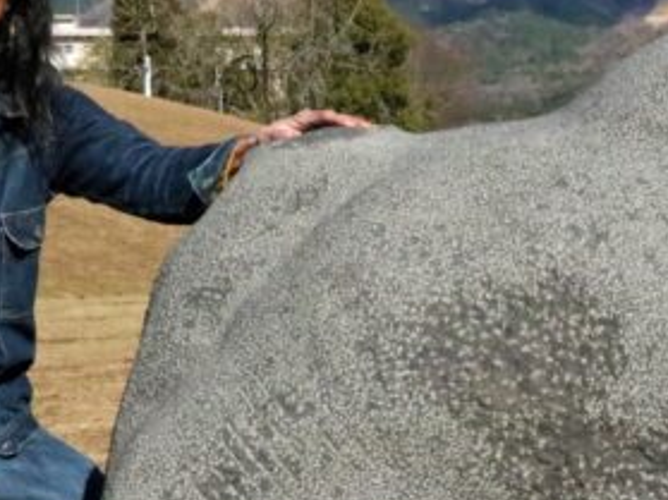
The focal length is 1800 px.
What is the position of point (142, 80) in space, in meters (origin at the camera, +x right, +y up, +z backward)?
(-4.32, 3.86, -41.84)

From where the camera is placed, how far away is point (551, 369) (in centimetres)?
336

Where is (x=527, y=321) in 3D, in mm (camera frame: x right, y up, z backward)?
(366, -136, -3394)

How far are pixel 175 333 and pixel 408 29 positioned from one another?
44336 millimetres

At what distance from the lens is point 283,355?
3.57m

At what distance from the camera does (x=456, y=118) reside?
56.2m

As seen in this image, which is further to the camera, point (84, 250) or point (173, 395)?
point (84, 250)

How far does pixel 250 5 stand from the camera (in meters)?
41.2

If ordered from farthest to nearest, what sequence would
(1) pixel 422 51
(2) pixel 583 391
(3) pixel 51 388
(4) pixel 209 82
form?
(1) pixel 422 51 > (4) pixel 209 82 > (3) pixel 51 388 > (2) pixel 583 391

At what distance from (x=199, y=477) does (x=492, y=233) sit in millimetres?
737

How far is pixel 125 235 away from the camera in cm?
2053

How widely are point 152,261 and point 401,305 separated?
16.4m

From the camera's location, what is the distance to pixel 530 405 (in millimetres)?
3364

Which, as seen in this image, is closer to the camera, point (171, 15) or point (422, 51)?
point (171, 15)

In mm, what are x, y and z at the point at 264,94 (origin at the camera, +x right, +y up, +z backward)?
(-1468, 3337, -39233)

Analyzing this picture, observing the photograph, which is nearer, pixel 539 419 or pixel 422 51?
pixel 539 419

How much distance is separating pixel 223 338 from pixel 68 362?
26.5ft

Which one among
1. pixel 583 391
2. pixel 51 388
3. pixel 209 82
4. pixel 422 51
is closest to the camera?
pixel 583 391

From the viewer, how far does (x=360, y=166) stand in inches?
159

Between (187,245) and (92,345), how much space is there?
8904mm

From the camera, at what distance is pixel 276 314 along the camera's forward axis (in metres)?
3.67

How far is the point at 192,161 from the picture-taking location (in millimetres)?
4328

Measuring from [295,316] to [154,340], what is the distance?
518 millimetres
